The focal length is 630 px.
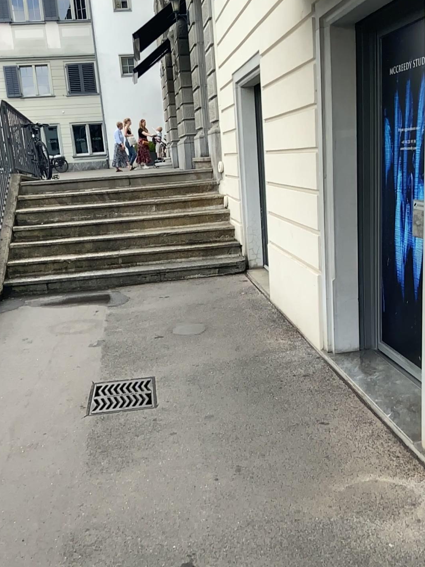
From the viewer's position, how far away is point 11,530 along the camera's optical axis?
2.53 m

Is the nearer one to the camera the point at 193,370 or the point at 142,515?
the point at 142,515

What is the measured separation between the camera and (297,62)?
445 cm

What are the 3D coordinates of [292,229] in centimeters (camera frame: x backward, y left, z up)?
(-492, -61, 41)

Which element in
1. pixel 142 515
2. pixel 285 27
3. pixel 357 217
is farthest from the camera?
pixel 285 27

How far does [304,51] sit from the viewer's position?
14.1 feet

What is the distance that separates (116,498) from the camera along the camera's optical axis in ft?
8.95

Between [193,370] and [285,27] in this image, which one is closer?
[193,370]

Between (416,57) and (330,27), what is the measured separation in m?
0.77

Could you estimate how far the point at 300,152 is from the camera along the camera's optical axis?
4.53 metres

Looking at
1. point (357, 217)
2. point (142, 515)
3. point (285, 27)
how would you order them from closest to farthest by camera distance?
point (142, 515) → point (357, 217) → point (285, 27)

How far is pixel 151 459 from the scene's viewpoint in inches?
121

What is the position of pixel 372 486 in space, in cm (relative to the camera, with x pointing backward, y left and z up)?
(-264, -68, -86)

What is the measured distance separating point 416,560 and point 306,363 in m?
2.14

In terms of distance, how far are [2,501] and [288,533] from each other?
1.28 metres

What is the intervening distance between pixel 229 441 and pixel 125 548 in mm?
959

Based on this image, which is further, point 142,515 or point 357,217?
point 357,217

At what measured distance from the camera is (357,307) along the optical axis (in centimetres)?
433

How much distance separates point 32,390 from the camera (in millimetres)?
4136

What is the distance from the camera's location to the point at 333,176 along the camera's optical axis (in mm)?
4167

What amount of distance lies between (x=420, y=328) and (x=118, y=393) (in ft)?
6.11

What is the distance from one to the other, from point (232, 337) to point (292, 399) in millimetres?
1367

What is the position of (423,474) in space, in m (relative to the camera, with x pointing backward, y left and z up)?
(-2.69, -0.91, -0.82)
